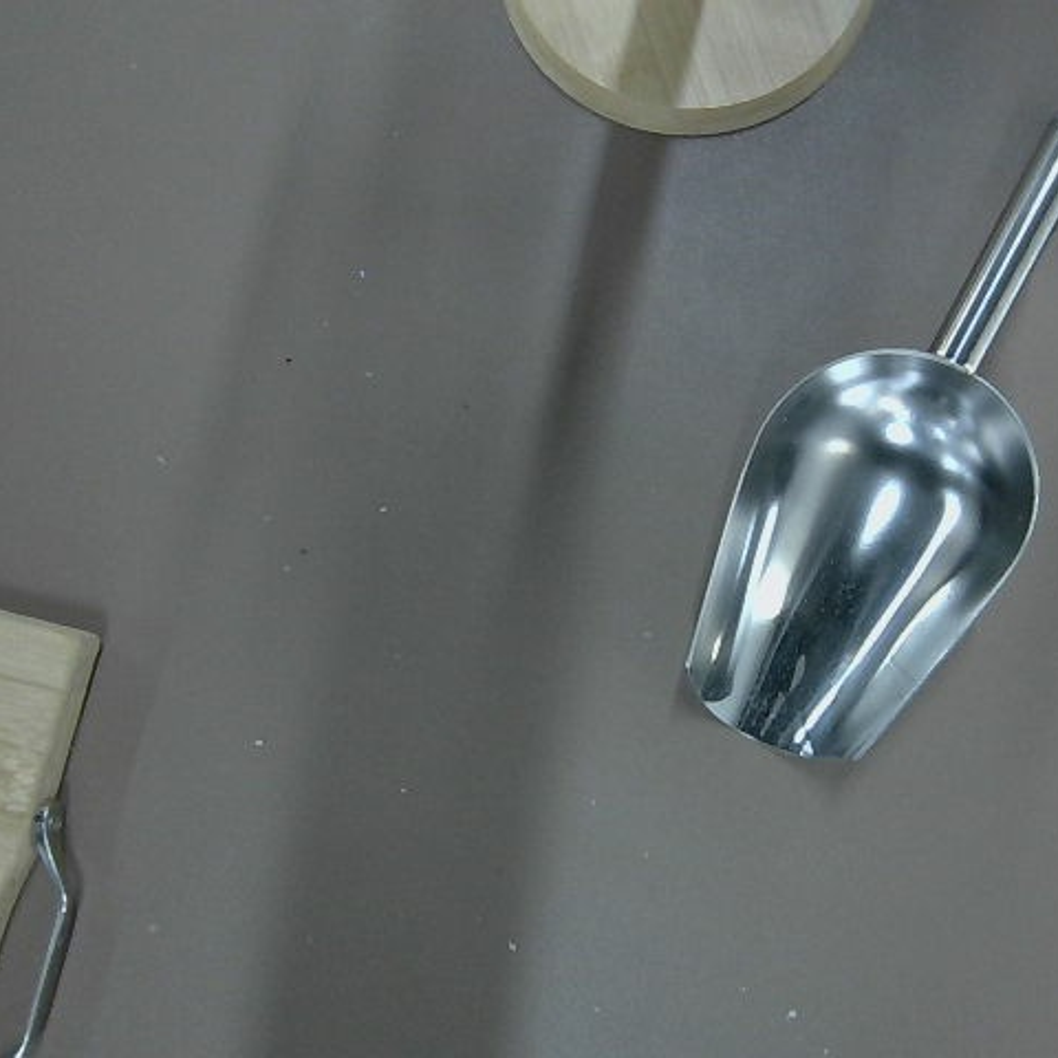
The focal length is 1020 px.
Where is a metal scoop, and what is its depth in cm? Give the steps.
Pixel: (854, 574)
Edge pixels: (830, 364), (1034, 511)
Size in the image = √((1034 − 830)² + (511 − 364)²) = 251 px
Real size ≈ 8.5 cm
Distance = focal length × real size / size in the image = 1020 × 8.5 / 251 = 34.5 cm
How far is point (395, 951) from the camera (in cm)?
36.6
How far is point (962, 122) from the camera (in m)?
0.396
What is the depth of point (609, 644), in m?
0.377
